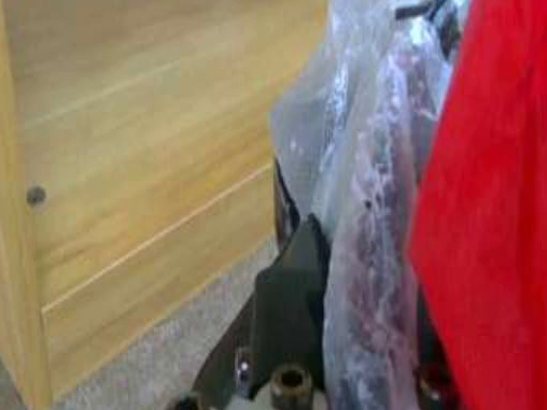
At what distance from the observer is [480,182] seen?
81mm

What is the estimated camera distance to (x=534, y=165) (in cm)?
7.2

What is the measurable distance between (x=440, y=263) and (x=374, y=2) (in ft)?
0.26

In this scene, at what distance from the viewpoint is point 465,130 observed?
85mm

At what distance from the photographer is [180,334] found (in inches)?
17.15

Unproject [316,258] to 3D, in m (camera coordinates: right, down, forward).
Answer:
(0.011, 0.010, 0.130)

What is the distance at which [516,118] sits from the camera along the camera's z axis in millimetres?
77

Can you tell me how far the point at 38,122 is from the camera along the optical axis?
0.41 metres

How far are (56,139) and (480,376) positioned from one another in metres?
0.38

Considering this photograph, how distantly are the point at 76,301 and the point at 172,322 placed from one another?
0.353ft

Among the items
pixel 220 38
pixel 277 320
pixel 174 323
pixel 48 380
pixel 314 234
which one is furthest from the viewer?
pixel 220 38

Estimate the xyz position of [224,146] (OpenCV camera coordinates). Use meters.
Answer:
(-0.040, -0.036, 0.444)

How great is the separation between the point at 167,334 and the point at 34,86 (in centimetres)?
18.4

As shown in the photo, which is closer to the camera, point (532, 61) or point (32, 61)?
point (532, 61)

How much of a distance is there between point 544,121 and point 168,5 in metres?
0.51

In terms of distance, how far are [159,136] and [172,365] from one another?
0.14 meters

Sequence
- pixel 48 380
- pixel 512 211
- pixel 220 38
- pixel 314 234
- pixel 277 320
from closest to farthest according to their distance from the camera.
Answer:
pixel 512 211 < pixel 277 320 < pixel 314 234 < pixel 48 380 < pixel 220 38

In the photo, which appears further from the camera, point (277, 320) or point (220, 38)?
point (220, 38)

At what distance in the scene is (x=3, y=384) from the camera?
380 mm

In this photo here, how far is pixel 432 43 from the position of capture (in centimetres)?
12.5

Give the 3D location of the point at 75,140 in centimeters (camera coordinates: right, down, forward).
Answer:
(-15.1, -3.6, 40.7)

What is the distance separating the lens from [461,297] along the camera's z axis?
0.273 feet

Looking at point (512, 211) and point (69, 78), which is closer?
point (512, 211)
